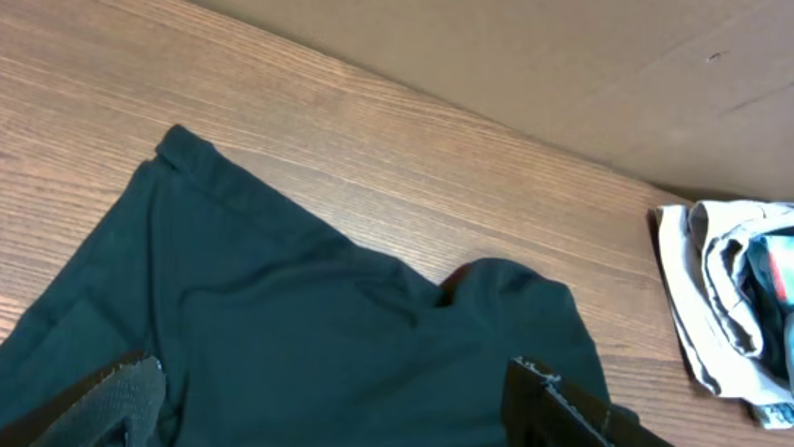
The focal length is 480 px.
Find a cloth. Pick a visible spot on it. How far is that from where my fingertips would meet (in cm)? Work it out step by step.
Where the fingertips would meet: at (328, 372), depth ≈ 9.5 cm
Cloth: at (706, 233), depth ≈ 60.3 cm
Ahead = object depth - fingertip depth = 60.3 - 9.5 = 50.8 cm
Right of the fingertips ≈ 47.9 cm
Down from the fingertips ≈ 0.5 cm
Straight-line distance = sqrt(ahead^2 + right^2 + down^2) = sqrt(50.8^2 + 47.9^2 + 0.5^2) = 69.8 cm
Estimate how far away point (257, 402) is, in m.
0.411
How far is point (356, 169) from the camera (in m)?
0.544
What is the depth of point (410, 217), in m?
0.542
